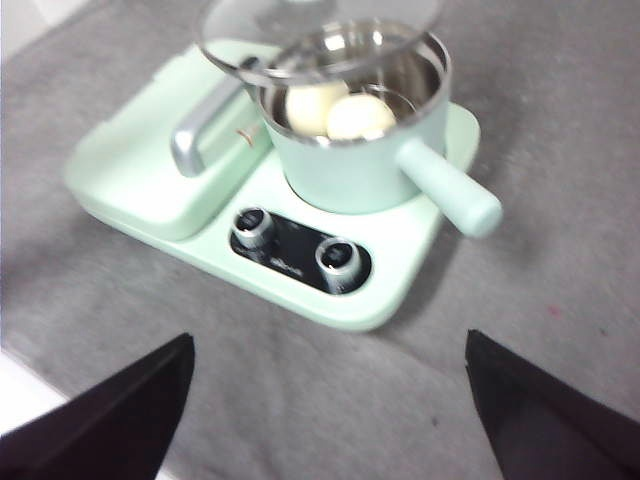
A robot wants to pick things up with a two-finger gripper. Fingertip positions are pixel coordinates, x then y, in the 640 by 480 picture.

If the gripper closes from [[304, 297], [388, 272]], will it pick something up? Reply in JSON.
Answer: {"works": false, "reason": "slips"}

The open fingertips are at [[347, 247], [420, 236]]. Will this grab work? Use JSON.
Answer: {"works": false, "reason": "finger_hits_object"}

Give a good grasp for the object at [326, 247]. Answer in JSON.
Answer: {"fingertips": [[307, 274], [374, 257]]}

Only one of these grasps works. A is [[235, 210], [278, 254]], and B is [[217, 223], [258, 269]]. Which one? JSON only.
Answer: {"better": "A", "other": "slips"}

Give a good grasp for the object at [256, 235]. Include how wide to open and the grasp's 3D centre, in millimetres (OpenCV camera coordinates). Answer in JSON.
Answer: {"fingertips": [[235, 208], [279, 255]], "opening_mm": 72, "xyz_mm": [-62, -6, 391]}

